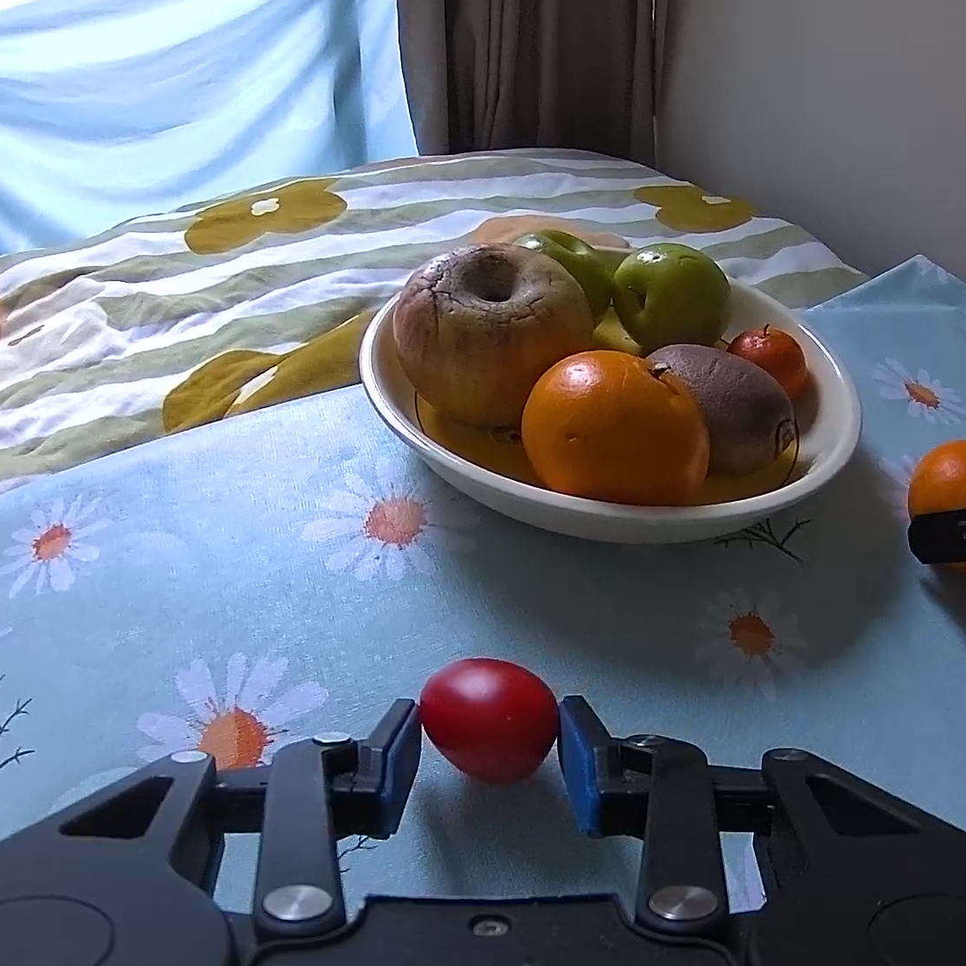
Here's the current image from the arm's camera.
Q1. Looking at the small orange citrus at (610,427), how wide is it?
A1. It's about 5.7 cm across.

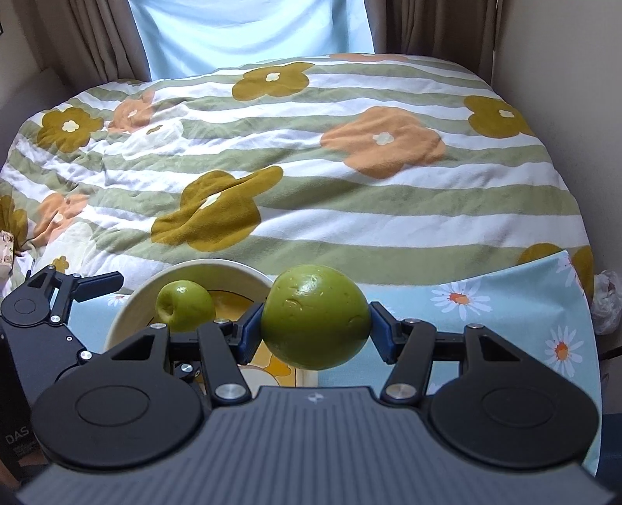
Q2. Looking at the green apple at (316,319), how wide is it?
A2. It's about 4.5 cm across.

